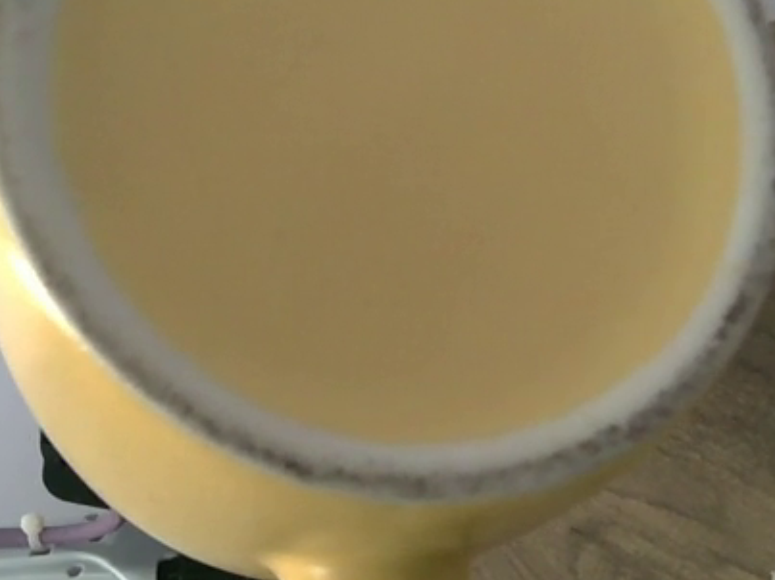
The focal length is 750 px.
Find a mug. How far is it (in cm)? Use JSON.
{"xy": [300, 35], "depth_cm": 7.0}
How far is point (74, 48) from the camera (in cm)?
6.7
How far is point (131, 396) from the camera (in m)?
0.061
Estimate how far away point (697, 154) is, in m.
0.073
